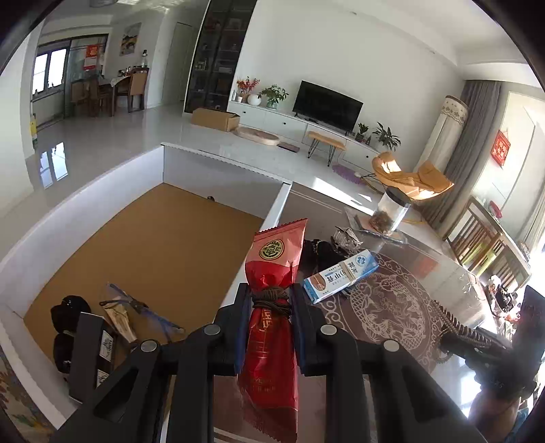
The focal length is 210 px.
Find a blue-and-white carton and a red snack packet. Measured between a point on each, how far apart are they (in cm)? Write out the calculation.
Blue-and-white carton: at (341, 274), depth ≈ 33.6 cm
Red snack packet: at (273, 307), depth ≈ 10.9 cm
Offset across the image ≈ 12.5 cm
Depth offset = 33.6 - 10.9 = 22.7 cm
Distance = √(offset across the image² + depth offset²) = √(12.5² + 22.7²) = 25.9 cm
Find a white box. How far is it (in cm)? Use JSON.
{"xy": [102, 191], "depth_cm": 28.1}
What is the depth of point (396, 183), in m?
1.653
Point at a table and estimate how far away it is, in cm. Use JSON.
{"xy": [426, 273], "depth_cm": 48.0}
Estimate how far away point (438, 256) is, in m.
0.576
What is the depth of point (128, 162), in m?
0.321
